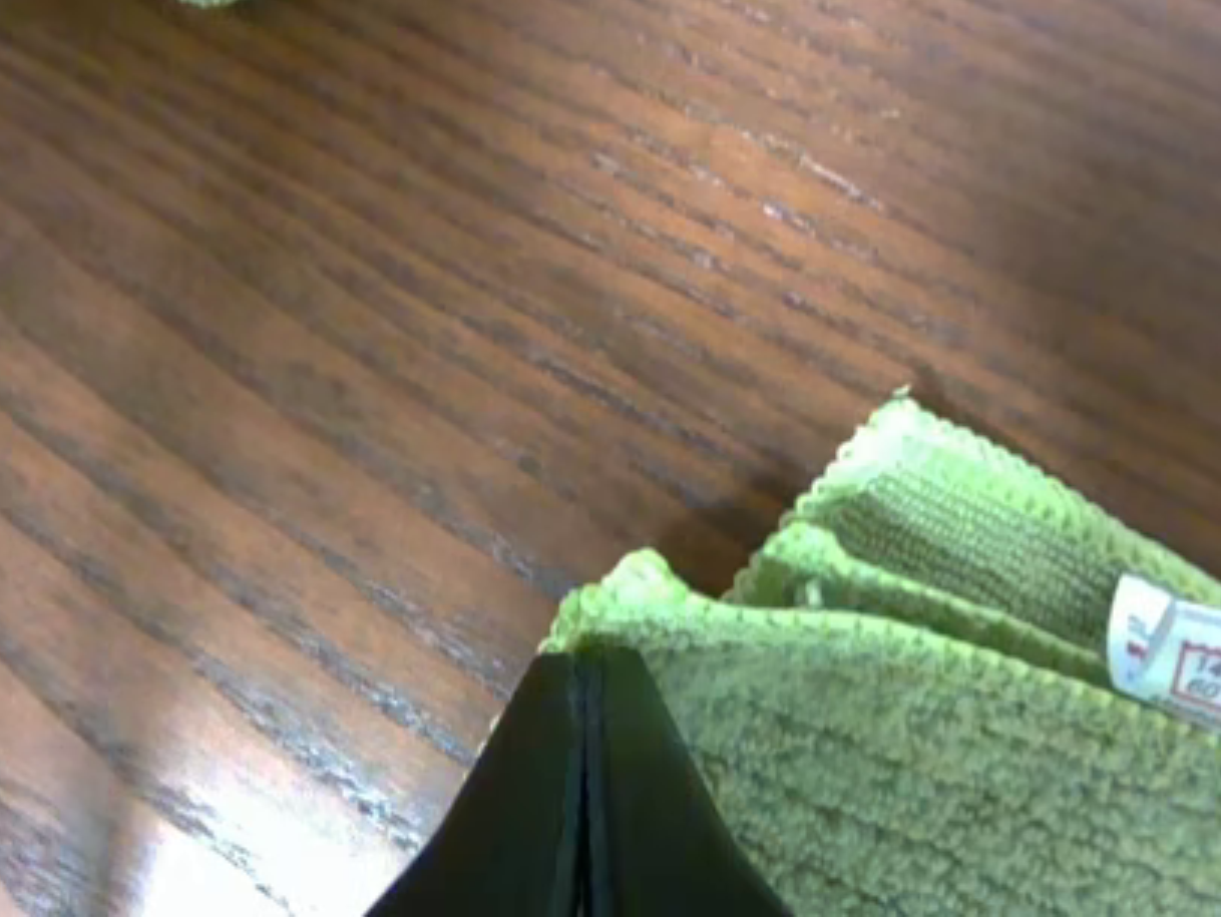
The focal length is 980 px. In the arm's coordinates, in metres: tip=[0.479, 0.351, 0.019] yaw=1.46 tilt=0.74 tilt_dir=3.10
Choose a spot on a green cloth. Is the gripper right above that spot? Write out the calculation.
Green cloth: at (939, 771)
Spot straight below the gripper: (592, 721)
Offset right in the picture ≈ 0.038 m
Offset up in the picture ≈ -0.004 m
Picture right, in the arm's axes = (cos(yaw), sin(yaw)) = (cos(1.46), sin(1.46)) = (0.111, 0.994)
Picture up, in the arm's axes = (-sin(yaw), cos(yaw)) = (-0.994, 0.111)
Move = offset right · picture right + offset up · picture up = 0.038 · (0.111, 0.994) + (-0.004) · (-0.994, 0.111) = (0.008, 0.037) m
New position = tip + move = (0.479, 0.351) + (0.008, 0.037) = (0.487, 0.388) m
Distance to move = √(0.008² + 0.037²) = 0.038 m
Lined up (within 0.02 m)? 0.038 ≥ 0.02, so no
